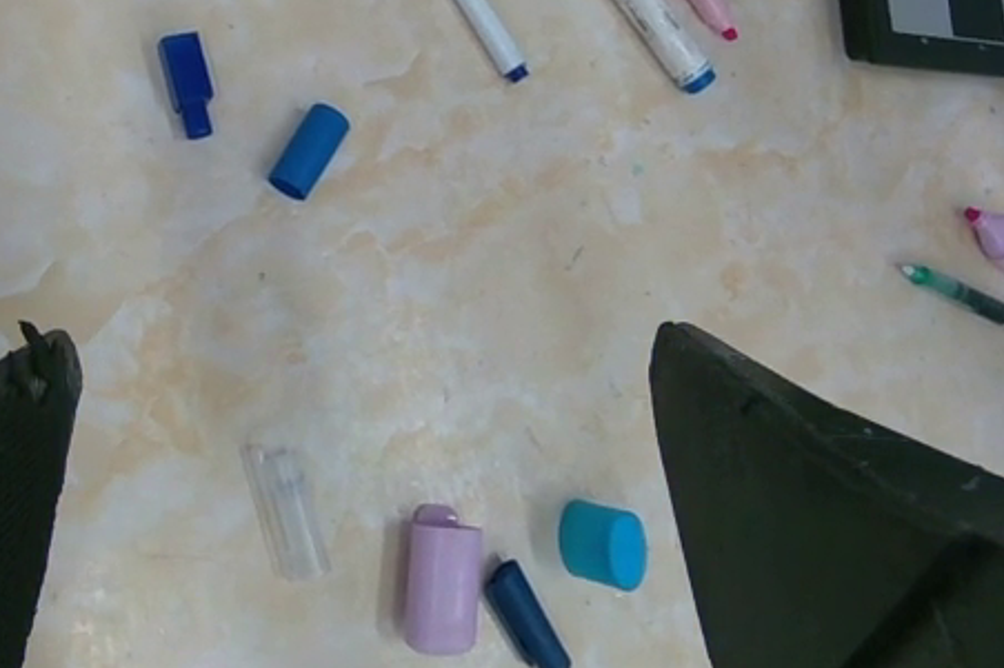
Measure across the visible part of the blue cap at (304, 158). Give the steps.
Actual size ≈ 3.3 cm
Edge pixels: (284, 194), (334, 110)
Apparent size = √((334 − 284)² + (194 − 110)²) = 98 px
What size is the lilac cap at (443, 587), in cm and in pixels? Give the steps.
Actual size ≈ 4.5 cm
Edge pixels: (438, 655), (449, 509)
Apparent size = √((449 − 438)² + (655 − 509)²) = 146 px
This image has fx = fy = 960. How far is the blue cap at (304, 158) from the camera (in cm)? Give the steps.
Distance from the camera = focal length × actual size ÷ apparent size = 960 × 3.3 ÷ 98 = 32.3 cm
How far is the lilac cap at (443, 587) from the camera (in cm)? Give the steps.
Distance from the camera = focal length × actual size ÷ apparent size = 960 × 4.5 ÷ 146 = 29.6 cm
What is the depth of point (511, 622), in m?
0.323
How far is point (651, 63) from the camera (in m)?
0.389
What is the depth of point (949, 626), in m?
0.072
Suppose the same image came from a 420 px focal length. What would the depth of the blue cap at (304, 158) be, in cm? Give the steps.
Distance from the camera = focal length × actual size ÷ apparent size = 420 × 3.3 ÷ 98 = 14.1 cm
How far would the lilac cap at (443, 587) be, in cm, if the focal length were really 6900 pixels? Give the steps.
Distance from the camera = focal length × actual size ÷ apparent size = 6900 × 4.5 ÷ 146 = 212.7 cm
